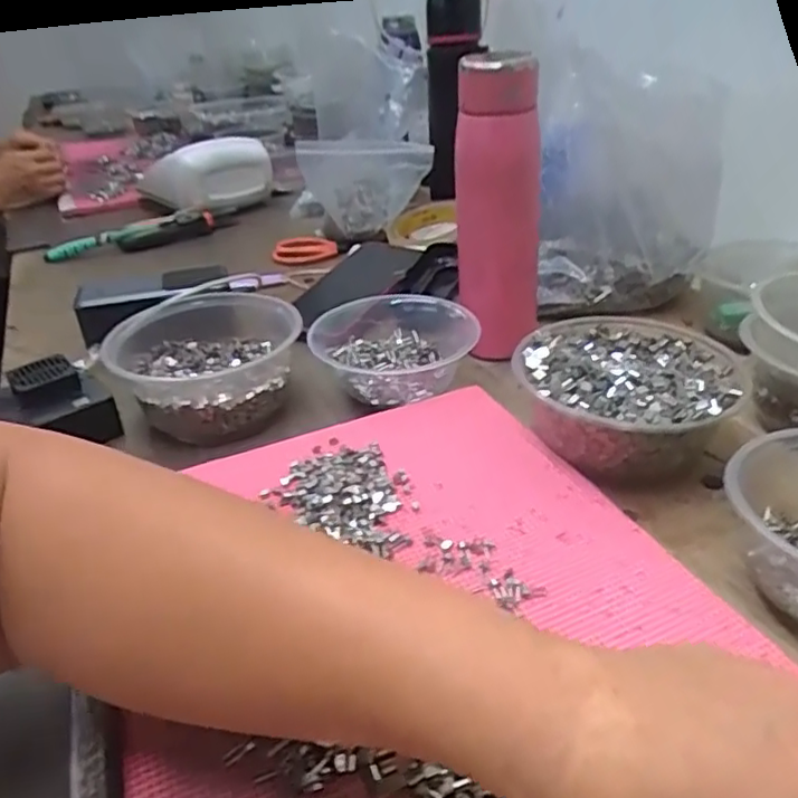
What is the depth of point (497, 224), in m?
0.488
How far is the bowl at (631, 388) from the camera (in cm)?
44.0
